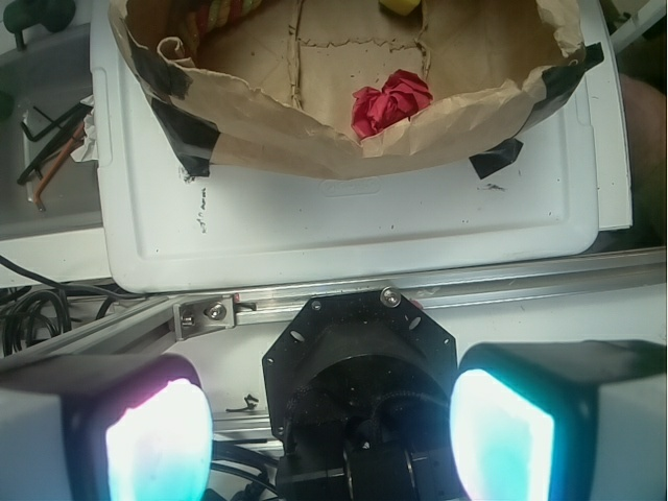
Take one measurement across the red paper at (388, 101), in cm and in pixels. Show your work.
Physical size ≈ 5.9 cm
Edge pixels: (350, 121), (425, 83)
Size in the image = √((425 - 350)² + (121 - 83)²) = 84 px
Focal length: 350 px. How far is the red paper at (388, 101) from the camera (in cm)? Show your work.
Depth = focal length · physical size / size in the image = 350 · 5.9 / 84 = 24.6 cm
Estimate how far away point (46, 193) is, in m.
0.37
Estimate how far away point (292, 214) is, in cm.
28.5
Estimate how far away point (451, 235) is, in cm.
27.9
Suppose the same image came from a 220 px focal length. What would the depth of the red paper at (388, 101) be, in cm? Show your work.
Depth = focal length · physical size / size in the image = 220 · 5.9 / 84 = 15.5 cm
